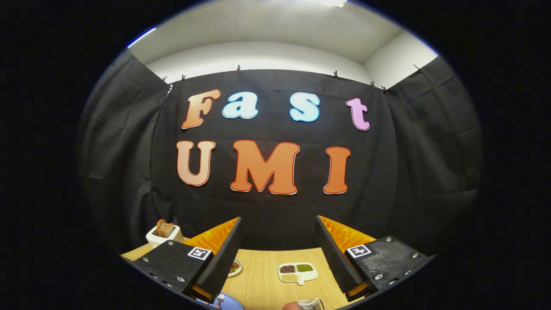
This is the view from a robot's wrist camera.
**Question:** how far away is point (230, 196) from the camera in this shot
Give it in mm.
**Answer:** ~711 mm.

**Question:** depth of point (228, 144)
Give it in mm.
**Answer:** ~740 mm.

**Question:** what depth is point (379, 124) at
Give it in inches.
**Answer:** ~30.3 in.

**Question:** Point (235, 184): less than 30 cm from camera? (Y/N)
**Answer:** N.

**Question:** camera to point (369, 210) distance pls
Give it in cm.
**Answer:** ~70.5 cm.

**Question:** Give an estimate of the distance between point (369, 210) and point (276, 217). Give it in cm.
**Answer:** ~58.5 cm.

